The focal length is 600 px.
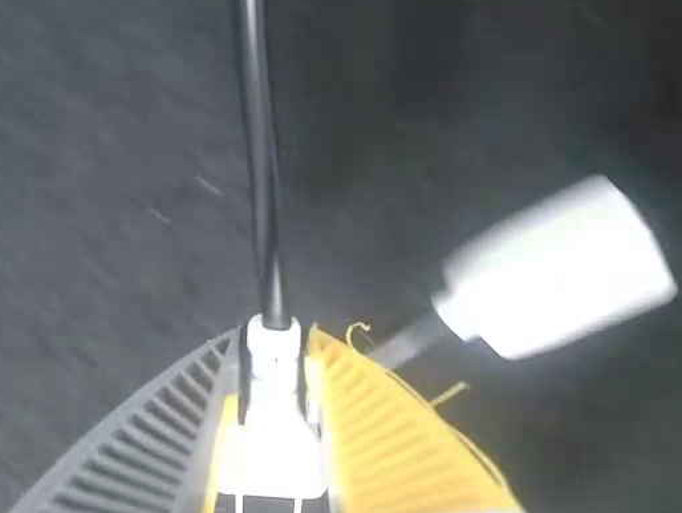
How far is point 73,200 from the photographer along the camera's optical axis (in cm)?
14.5

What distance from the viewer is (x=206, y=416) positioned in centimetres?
10.0

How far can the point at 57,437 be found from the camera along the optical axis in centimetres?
19.1

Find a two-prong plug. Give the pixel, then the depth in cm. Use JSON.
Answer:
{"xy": [273, 432], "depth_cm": 12.6}

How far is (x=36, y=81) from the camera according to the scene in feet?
0.425

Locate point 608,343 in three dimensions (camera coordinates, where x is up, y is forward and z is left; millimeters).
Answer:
(-27, 190, -82)

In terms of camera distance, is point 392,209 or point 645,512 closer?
point 392,209

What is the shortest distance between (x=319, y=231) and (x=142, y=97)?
5.4 cm

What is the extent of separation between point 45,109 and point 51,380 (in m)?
0.085

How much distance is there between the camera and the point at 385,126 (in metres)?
0.144

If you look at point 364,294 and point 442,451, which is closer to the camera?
point 442,451

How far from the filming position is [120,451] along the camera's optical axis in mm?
89

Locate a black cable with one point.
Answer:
(256, 154)

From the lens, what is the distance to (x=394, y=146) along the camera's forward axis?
0.482 ft

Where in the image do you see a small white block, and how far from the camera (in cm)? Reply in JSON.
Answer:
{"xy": [557, 287], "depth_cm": 15.7}

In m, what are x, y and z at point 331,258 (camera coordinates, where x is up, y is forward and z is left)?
(-0.001, 0.163, 0.003)

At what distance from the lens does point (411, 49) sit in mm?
135

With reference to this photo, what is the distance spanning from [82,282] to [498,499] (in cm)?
12.1

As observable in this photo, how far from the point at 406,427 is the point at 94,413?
125mm

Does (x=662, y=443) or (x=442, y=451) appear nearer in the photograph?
(x=442, y=451)
